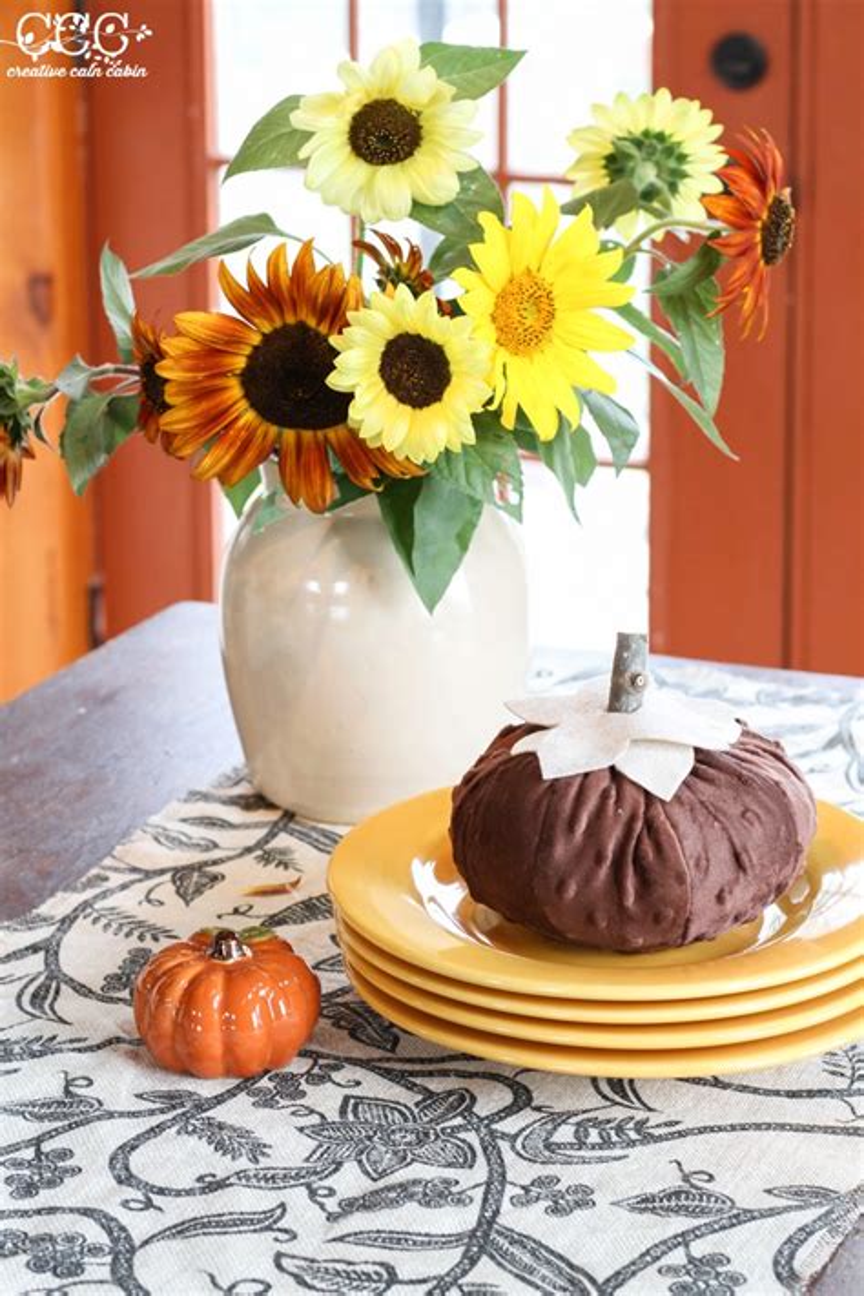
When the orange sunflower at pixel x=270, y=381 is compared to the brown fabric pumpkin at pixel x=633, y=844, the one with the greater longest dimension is the brown fabric pumpkin.
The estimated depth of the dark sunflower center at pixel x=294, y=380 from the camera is 1.5 metres.
